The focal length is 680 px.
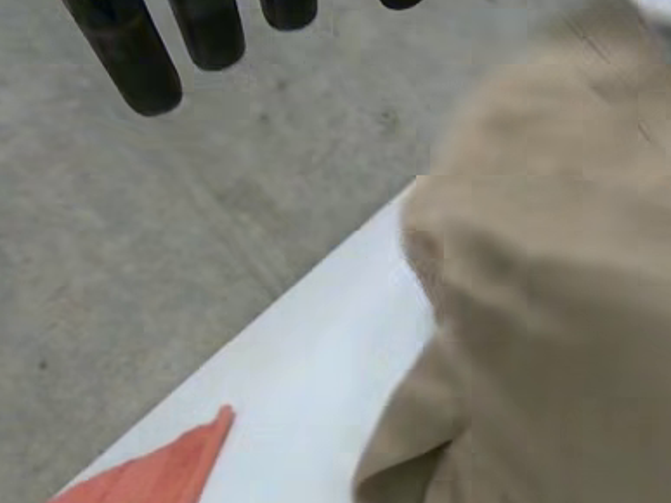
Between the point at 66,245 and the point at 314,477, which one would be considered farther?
the point at 66,245

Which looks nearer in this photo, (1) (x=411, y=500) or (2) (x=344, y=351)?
(1) (x=411, y=500)

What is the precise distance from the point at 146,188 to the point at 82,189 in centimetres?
5.6

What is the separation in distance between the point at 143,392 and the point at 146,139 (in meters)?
0.244

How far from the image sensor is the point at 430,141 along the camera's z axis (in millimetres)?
773

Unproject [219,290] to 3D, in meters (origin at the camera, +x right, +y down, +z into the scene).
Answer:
(-0.115, 0.040, 0.704)

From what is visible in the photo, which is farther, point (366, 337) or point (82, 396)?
point (82, 396)

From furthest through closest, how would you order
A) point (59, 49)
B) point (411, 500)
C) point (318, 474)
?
point (59, 49)
point (318, 474)
point (411, 500)

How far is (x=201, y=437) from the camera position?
1.633 ft

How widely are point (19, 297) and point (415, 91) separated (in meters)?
0.448

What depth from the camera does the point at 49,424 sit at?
66.0 cm

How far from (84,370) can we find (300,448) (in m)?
0.324

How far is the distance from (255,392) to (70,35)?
0.370m

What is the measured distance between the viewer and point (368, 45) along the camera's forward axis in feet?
2.432

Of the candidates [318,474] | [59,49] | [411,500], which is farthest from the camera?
[59,49]

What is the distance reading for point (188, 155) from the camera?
68.7 cm

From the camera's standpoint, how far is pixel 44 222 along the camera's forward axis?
64.9 cm

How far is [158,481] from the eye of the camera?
46.9cm

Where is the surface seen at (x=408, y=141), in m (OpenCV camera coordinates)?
(0.083, -0.124, 0.764)

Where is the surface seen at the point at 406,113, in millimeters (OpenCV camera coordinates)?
(80, -154, 761)

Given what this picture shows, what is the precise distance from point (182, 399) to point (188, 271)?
127 millimetres

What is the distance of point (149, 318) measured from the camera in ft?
2.246

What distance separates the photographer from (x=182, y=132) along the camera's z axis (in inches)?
26.93
